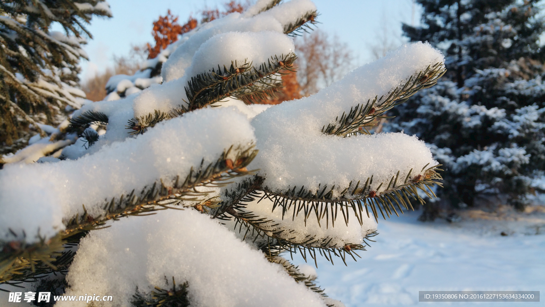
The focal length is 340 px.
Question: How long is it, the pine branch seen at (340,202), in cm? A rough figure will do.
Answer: 17 centimeters

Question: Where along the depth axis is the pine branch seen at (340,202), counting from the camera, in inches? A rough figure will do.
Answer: 10 inches

